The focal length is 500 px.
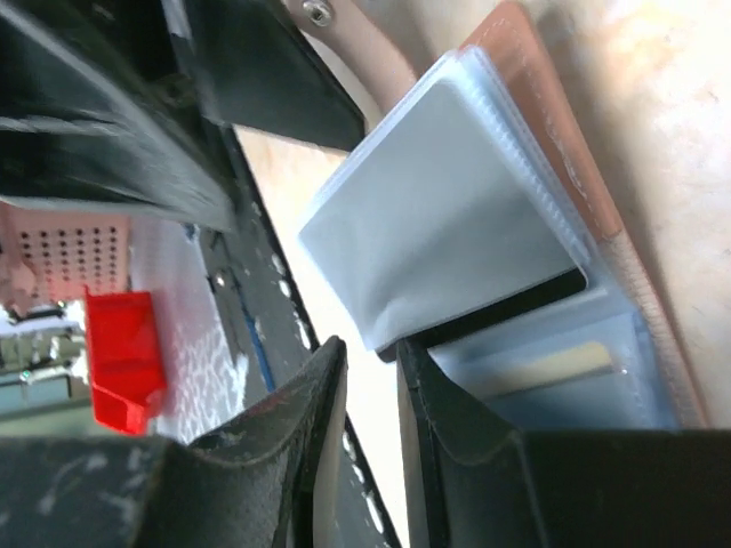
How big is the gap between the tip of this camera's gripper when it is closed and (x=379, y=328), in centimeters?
0.7

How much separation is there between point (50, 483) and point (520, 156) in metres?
0.098

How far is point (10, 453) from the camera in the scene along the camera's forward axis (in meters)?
0.034

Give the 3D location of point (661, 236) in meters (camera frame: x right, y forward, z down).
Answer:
(0.060, 0.096, -0.007)

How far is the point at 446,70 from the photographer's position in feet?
0.342

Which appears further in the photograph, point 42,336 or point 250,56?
point 42,336

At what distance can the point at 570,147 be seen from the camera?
0.349ft

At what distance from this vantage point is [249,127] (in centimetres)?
19.0

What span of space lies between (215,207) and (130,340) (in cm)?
58.2

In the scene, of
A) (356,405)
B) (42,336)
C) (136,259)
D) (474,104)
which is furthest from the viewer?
(42,336)

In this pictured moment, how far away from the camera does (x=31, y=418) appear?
3713 mm

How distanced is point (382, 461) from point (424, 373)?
0.353 feet

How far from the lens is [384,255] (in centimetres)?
14.0

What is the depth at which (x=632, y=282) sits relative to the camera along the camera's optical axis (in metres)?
0.096

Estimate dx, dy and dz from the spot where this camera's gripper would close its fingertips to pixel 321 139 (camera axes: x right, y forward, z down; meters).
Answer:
(-0.018, 0.026, -0.069)

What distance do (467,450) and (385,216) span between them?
0.259ft

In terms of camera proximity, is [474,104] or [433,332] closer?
[474,104]

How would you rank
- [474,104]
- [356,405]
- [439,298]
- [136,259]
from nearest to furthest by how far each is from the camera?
[474,104] → [439,298] → [356,405] → [136,259]

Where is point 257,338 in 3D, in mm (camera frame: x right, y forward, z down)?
(-68, 317, 41)

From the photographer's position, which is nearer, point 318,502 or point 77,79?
point 318,502

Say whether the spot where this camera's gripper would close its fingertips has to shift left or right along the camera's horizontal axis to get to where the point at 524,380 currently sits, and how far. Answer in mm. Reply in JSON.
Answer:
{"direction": "right", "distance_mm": 36}

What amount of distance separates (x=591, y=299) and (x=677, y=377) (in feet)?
0.071

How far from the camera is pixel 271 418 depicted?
0.086 meters

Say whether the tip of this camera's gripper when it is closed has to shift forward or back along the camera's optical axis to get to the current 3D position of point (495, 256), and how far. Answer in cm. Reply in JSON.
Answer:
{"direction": "back", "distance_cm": 3.3}

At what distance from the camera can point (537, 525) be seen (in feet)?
0.121

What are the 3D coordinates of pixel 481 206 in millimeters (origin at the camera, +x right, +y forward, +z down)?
(27, 114, -16)

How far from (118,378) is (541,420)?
602 mm
